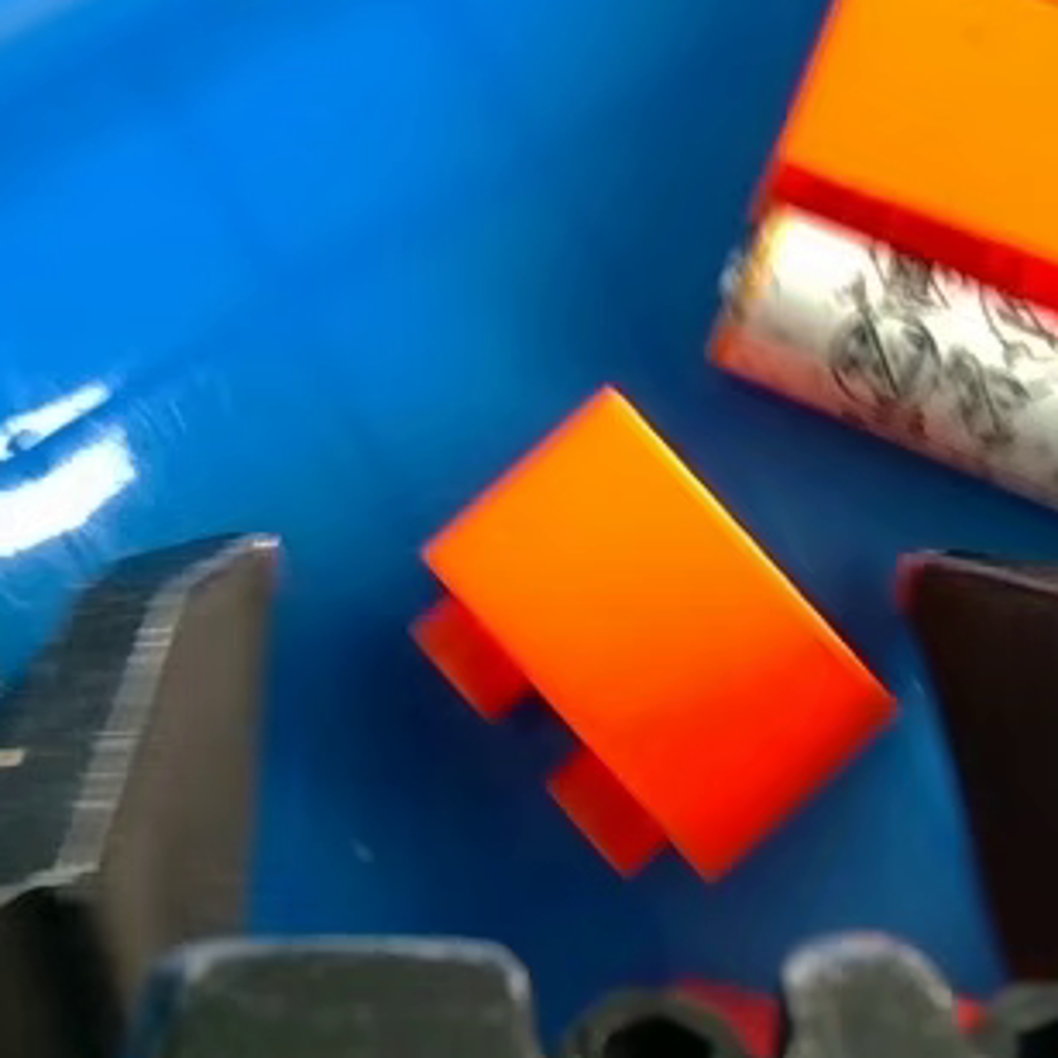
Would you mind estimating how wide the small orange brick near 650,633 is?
1.9 cm
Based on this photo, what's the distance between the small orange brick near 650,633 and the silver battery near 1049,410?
3.4 cm
